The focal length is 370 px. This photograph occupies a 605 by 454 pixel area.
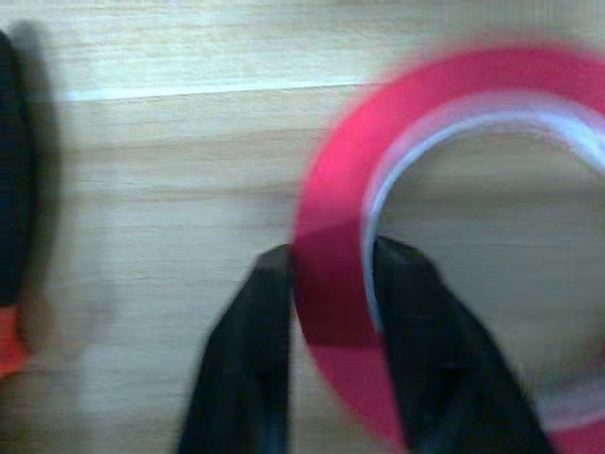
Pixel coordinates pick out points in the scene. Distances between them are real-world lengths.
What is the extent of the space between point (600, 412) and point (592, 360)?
0.015 metres

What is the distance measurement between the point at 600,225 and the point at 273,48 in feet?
0.355

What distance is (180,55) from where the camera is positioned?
11.6 cm

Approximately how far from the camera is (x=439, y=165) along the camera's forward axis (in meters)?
0.109

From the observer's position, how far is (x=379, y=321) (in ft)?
0.291

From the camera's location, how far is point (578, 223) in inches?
4.13

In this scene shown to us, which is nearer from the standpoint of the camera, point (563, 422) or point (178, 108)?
point (563, 422)

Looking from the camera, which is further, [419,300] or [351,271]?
[351,271]

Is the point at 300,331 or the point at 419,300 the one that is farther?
the point at 300,331

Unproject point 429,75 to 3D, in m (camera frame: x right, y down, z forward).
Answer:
(0.034, -0.038, 0.096)

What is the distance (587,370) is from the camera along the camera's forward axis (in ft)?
0.319

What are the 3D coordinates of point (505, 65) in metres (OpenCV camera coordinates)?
(0.053, -0.040, 0.094)

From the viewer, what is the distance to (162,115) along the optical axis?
11.5 cm

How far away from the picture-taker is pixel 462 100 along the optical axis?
0.313 ft

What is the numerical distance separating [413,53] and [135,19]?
0.087 metres

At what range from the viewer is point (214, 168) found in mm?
112

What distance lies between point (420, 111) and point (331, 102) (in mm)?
28
